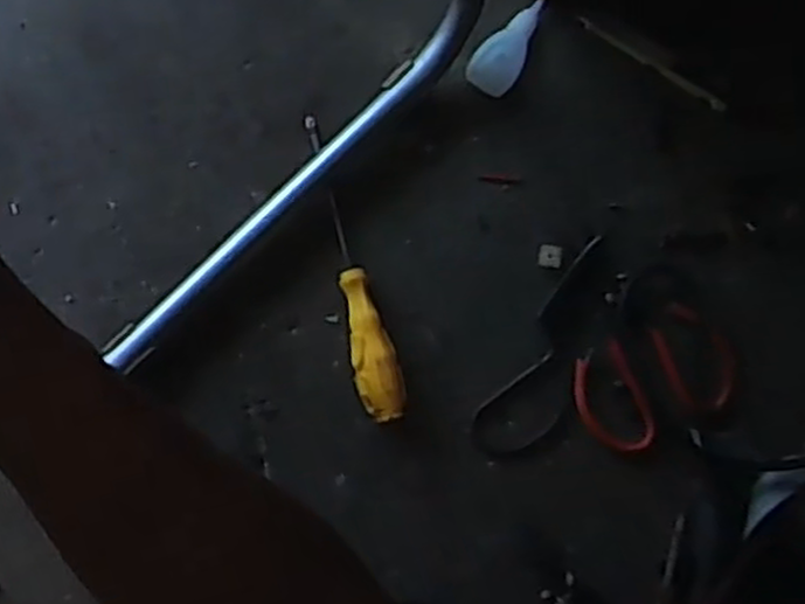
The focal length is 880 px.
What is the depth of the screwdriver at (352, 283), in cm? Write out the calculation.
Edges: (311, 115), (389, 422)
Physical size across the line of sight ≈ 22.5 cm
Apparent size = √((389 - 311)² + (422 - 115)²) = 317 px
Depth = focal length · physical size / apparent size = 880 · 22.5 / 317 = 62.5 cm
